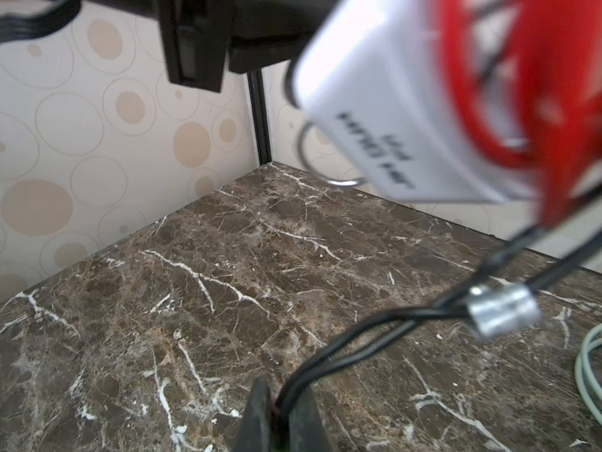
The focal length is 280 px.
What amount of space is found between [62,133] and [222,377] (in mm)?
502

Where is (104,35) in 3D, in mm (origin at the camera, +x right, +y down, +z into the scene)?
(-361, -326, 491)

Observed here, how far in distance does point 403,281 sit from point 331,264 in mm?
114

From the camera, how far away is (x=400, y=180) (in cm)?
6.9

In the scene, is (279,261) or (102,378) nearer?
(102,378)

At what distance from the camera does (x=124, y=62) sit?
0.526m

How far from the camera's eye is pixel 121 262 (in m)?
0.503

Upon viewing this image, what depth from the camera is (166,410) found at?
1.002 feet

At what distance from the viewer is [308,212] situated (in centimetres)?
60.2

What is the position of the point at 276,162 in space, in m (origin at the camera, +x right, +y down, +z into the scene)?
(-0.074, -0.171, 0.810)

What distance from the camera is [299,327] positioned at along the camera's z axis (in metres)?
0.384

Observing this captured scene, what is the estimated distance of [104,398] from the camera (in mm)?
316

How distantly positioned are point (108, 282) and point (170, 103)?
386 millimetres

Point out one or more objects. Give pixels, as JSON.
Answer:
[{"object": "small silver cylinder", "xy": [504, 310]}]

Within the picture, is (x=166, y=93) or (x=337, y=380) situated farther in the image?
(x=166, y=93)

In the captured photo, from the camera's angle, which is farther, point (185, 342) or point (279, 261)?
point (279, 261)

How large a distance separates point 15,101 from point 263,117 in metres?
0.524

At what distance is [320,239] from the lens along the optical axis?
528mm
